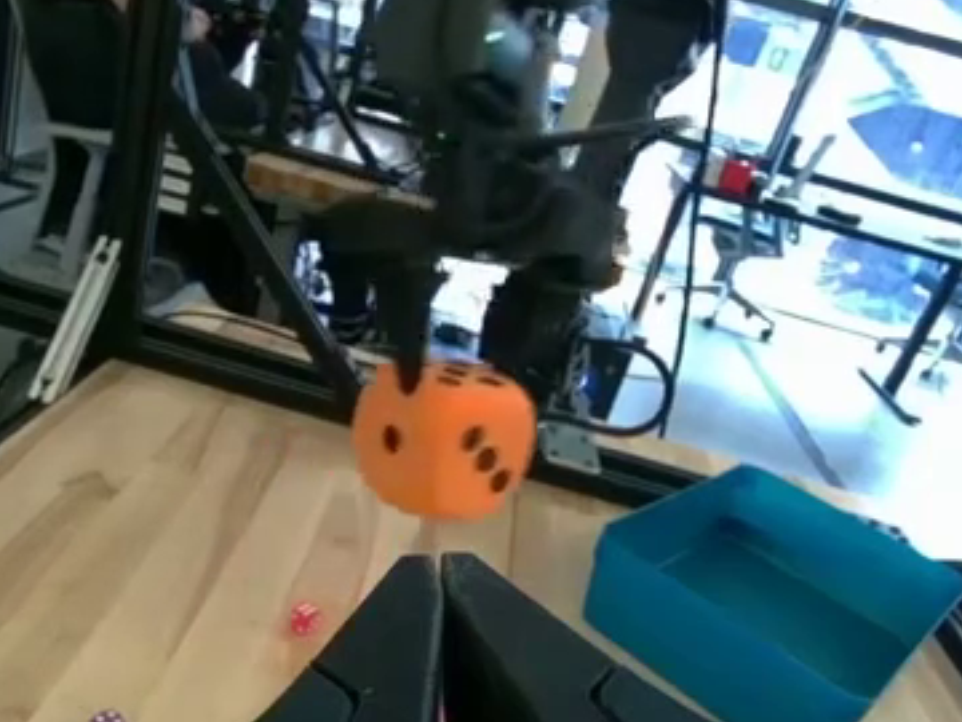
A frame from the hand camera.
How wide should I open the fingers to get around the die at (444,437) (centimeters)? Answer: That'd be about 10.6 cm.
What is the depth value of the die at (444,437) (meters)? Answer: About 0.479 m from the camera.
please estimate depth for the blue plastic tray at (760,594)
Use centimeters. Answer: The camera is 68.7 cm from the blue plastic tray at (760,594).
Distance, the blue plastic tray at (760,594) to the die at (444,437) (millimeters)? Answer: approx 360 mm
